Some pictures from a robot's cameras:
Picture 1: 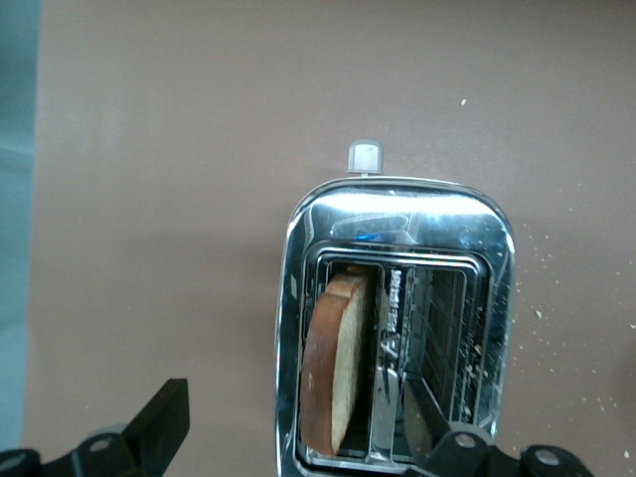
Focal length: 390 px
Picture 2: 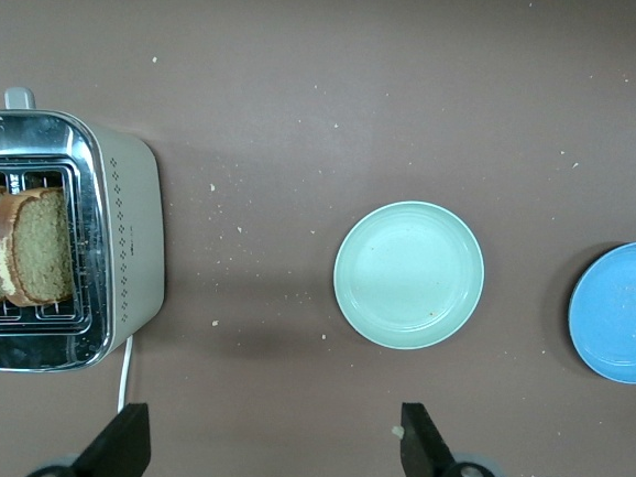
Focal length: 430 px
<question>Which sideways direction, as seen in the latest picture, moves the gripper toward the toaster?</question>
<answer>Left</answer>
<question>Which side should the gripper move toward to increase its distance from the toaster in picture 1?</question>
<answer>Left</answer>
